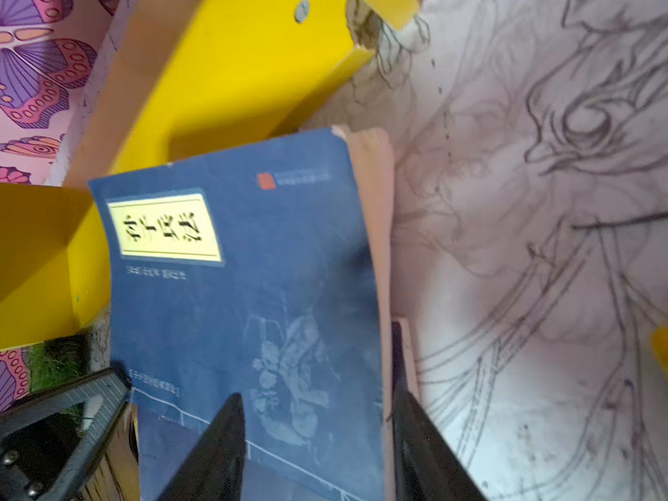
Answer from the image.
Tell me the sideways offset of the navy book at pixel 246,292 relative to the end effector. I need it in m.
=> 0.029m left.
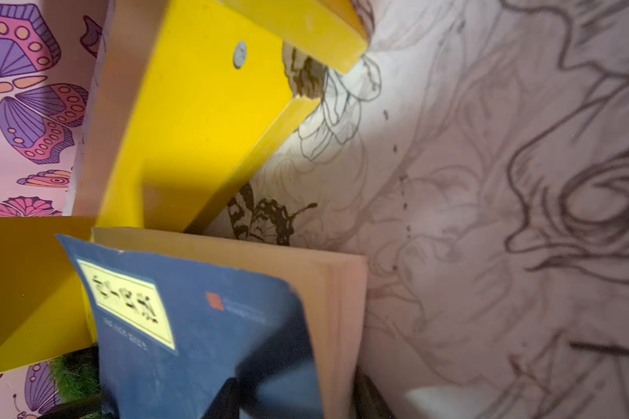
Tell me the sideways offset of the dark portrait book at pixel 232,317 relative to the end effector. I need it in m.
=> 0.019m left.
